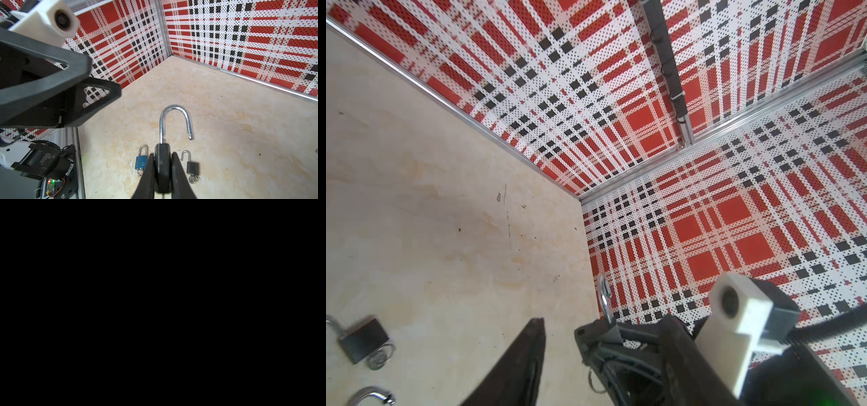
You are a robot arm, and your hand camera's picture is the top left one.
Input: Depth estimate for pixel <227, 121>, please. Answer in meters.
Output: Pixel <227, 121> sits about 0.381 m away.
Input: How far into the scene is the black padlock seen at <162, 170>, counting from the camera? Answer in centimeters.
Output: Somewhere near 7.3 cm.
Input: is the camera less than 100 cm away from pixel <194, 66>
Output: Yes.
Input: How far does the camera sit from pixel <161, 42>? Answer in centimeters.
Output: Looks like 80.1 cm.
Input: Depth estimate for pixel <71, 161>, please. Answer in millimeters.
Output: Maybe 415 mm.
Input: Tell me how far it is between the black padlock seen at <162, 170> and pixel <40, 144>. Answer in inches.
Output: Roughly 17.4 in.
